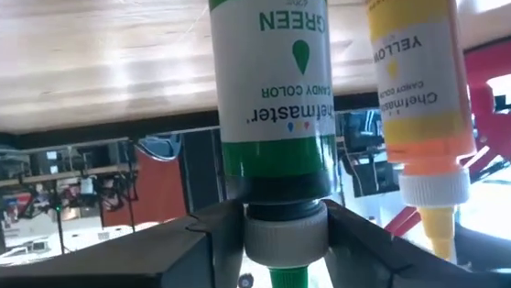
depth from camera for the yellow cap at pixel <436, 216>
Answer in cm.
12 cm
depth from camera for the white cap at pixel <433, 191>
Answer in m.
0.12 m
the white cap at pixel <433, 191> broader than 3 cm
nope
